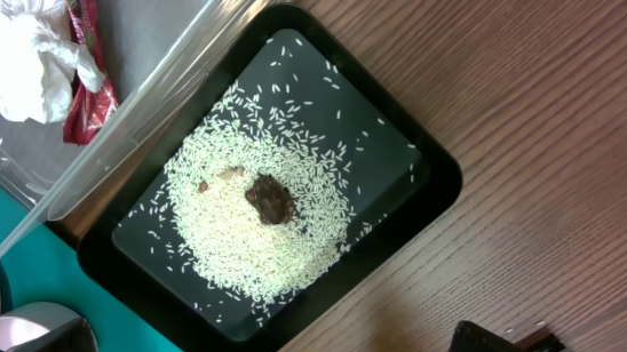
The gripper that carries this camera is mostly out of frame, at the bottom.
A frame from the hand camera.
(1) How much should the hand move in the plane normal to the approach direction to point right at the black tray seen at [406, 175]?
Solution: right 10.9cm; down 3.2cm
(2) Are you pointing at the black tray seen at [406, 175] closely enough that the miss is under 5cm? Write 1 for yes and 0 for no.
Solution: 0
